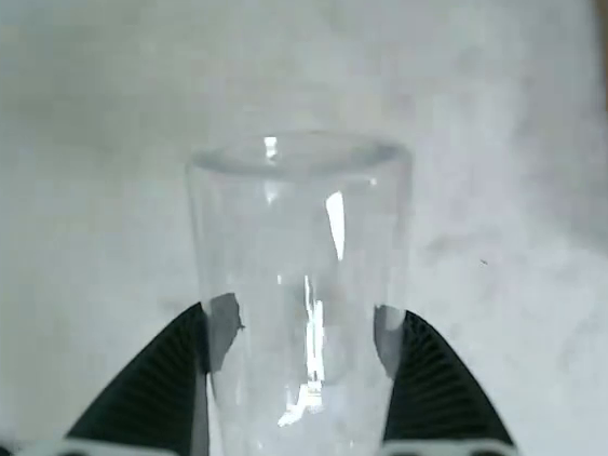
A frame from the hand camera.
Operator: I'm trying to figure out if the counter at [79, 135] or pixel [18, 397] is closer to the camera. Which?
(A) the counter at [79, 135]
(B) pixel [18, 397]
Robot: (A) the counter at [79, 135]
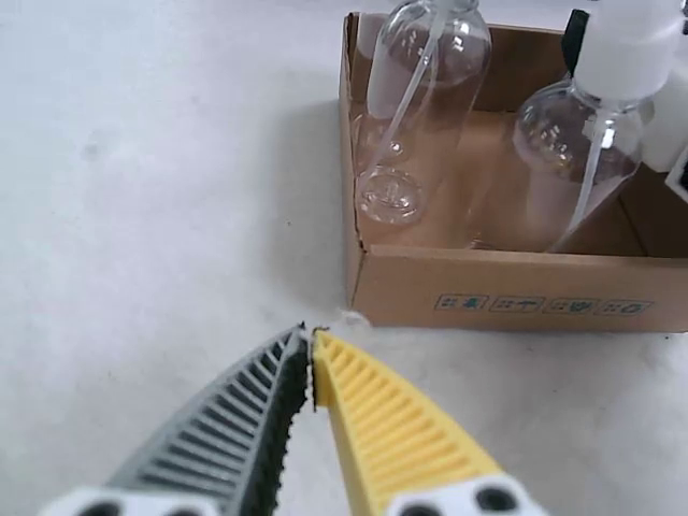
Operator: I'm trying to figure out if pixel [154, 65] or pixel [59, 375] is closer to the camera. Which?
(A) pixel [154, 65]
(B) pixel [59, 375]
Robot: (B) pixel [59, 375]
